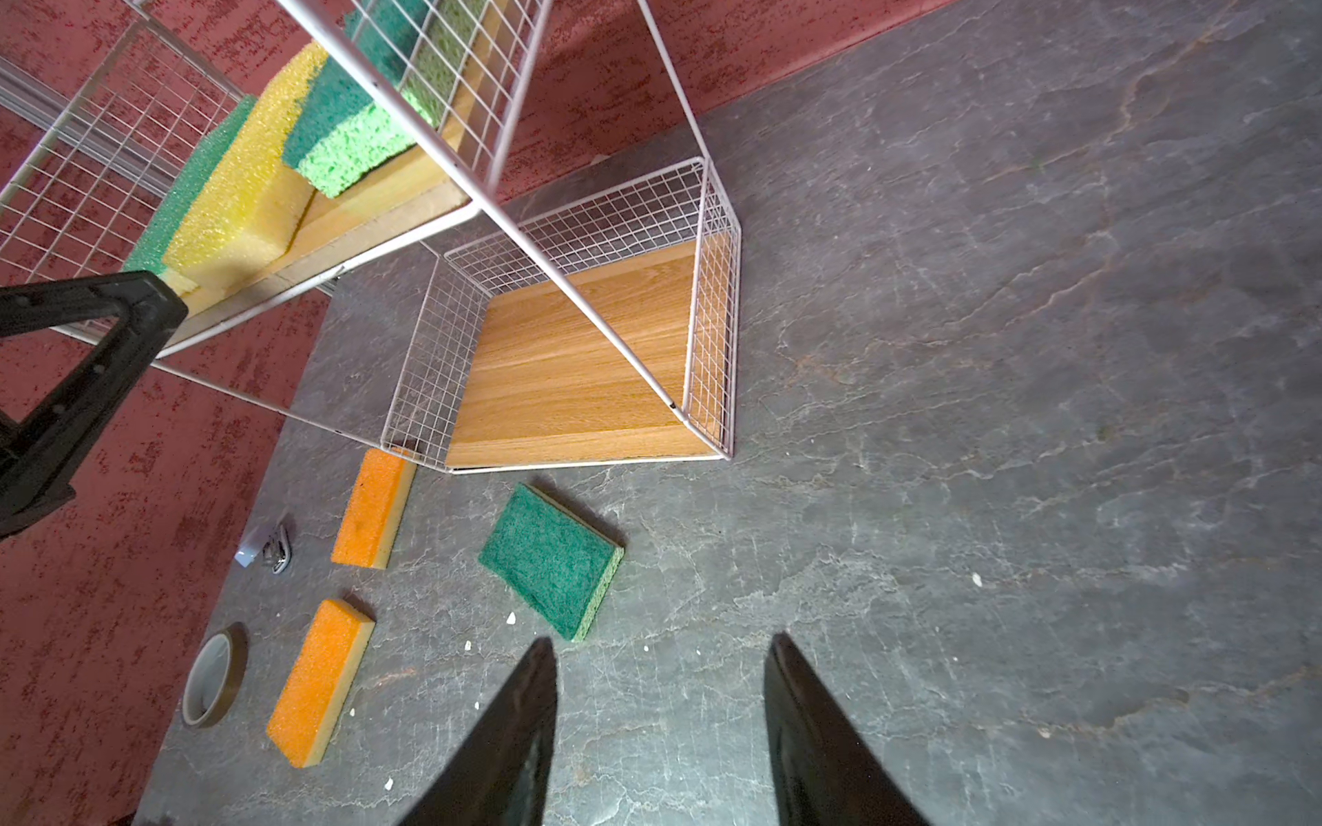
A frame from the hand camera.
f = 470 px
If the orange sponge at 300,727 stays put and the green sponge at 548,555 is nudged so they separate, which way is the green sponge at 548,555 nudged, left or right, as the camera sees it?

Right.

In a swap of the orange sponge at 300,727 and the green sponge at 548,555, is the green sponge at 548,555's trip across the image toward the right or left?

Left.

